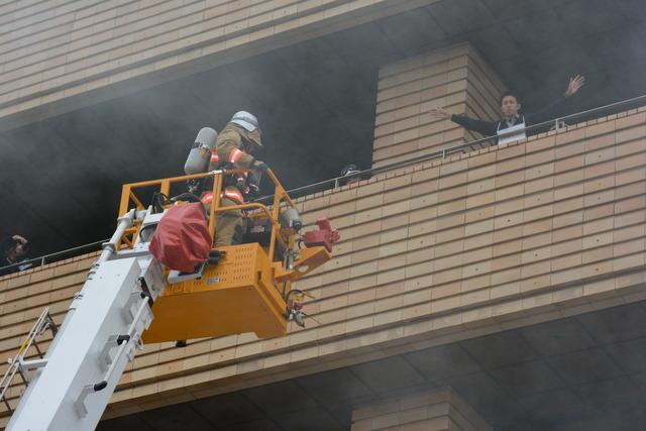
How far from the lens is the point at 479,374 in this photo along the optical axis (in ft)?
59.4

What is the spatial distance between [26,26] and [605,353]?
1119 centimetres

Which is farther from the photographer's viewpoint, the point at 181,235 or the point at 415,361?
the point at 415,361

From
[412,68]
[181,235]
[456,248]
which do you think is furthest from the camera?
[412,68]

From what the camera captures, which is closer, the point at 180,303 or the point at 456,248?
the point at 180,303

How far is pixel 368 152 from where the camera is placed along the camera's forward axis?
24312mm

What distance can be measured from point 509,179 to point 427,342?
2181 mm

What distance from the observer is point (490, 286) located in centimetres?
1714

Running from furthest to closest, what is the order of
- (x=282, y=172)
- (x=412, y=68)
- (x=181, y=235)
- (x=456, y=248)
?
(x=282, y=172), (x=412, y=68), (x=456, y=248), (x=181, y=235)

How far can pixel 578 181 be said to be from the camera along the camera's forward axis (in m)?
17.2

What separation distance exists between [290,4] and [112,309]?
30.4 feet

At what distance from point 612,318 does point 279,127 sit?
8.06 metres

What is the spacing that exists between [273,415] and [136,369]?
186 centimetres

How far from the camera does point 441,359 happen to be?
17.9 m

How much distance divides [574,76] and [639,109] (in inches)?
186

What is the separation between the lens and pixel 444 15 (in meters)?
20.4

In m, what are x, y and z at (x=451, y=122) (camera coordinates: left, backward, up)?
(-1.73, -20.08, 1.25)

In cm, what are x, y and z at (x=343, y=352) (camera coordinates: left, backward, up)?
(-25, -1786, -164)

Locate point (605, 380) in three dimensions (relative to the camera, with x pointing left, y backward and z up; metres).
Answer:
(-3.43, -18.14, -2.00)

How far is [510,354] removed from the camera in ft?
58.1

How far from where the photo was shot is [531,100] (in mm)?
22359

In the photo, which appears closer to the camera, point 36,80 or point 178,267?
point 178,267

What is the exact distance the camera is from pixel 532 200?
1745cm
